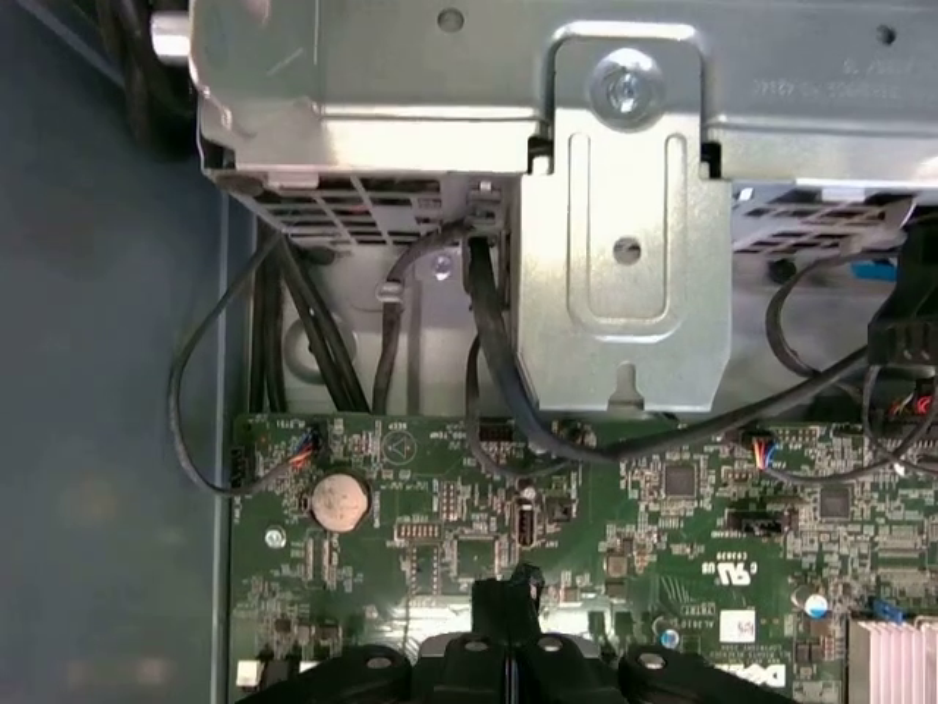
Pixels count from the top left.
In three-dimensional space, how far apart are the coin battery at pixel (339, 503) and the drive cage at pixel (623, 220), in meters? approximately 0.136 meters
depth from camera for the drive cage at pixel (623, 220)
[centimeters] approximately 13.0 centimeters
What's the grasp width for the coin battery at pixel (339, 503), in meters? approximately 0.021 meters
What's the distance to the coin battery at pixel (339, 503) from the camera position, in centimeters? approximately 20.4 centimeters
